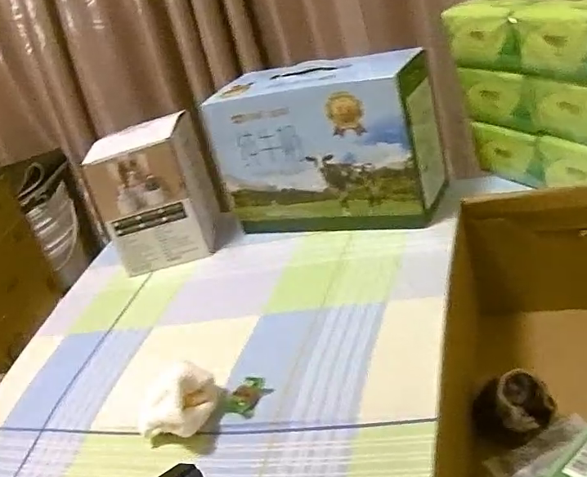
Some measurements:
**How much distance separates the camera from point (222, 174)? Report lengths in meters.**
0.854 m

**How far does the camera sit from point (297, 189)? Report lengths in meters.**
0.817 m

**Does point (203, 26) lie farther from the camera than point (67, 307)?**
yes

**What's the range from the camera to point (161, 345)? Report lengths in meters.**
0.712 m

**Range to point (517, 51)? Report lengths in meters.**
0.681 m

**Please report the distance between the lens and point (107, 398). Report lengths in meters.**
0.651 m

